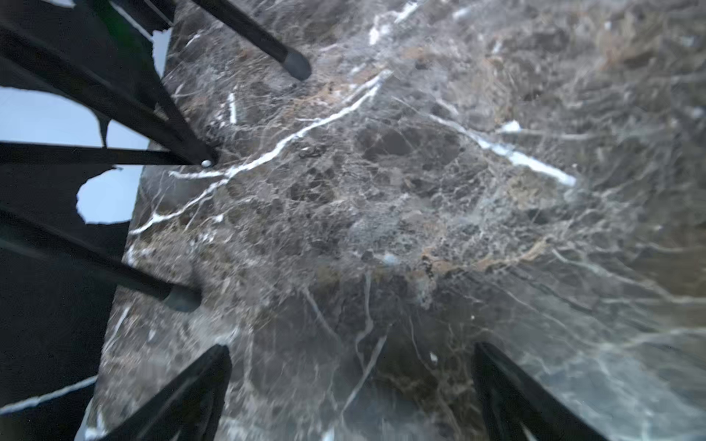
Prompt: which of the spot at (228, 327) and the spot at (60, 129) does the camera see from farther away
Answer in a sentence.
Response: That's the spot at (60, 129).

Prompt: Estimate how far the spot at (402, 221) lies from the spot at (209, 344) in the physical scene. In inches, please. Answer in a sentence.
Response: It's about 6.3 inches.

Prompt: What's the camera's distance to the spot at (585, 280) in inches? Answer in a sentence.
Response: The depth is 4.4 inches.

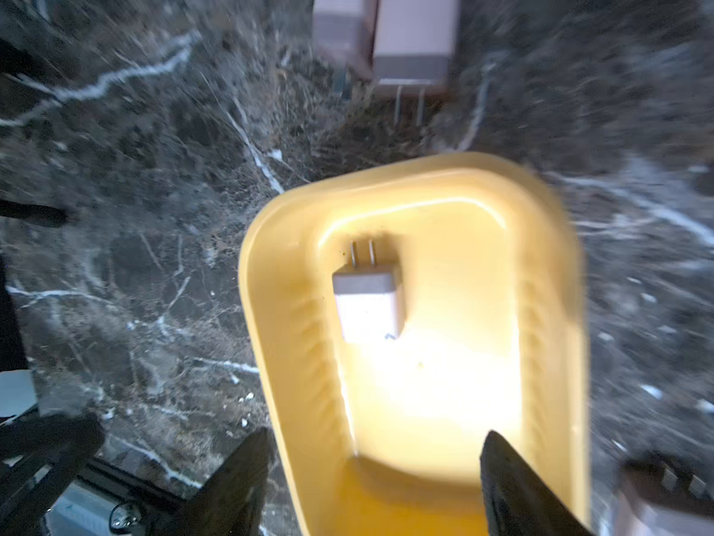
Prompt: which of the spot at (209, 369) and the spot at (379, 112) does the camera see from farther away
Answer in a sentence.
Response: That's the spot at (209, 369).

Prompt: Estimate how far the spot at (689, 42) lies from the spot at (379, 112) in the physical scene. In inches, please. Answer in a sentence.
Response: It's about 5.9 inches.

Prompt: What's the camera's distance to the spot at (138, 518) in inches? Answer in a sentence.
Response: The depth is 14.3 inches.

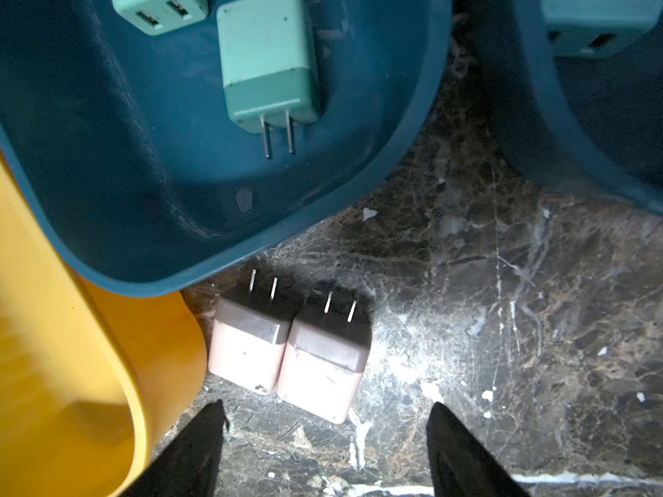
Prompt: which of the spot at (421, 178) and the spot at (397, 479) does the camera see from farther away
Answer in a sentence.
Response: That's the spot at (397, 479).

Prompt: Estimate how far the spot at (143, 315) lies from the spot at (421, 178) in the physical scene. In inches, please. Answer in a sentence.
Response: It's about 6.1 inches.

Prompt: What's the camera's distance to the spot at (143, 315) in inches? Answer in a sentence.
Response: The depth is 5.5 inches.

